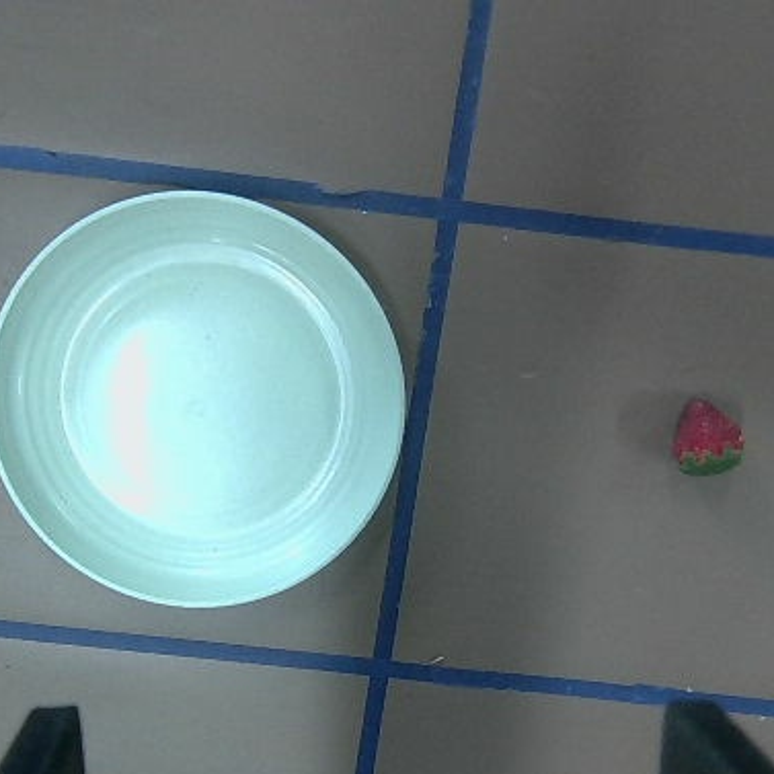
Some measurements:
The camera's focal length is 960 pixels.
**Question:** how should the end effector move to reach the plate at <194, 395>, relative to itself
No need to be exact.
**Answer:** 7 cm left, 2 cm up, 31 cm forward.

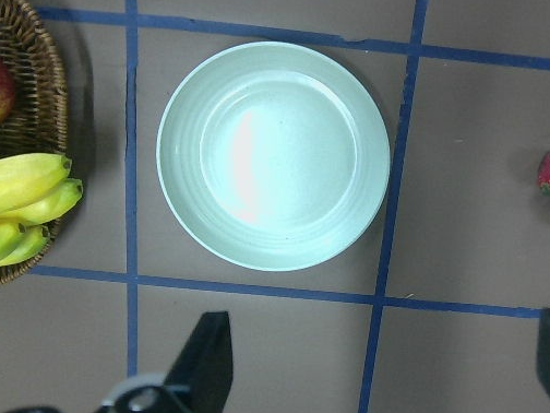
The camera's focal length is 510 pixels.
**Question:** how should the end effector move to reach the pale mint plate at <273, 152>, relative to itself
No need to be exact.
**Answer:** 8 cm left, 2 cm up, 29 cm forward.

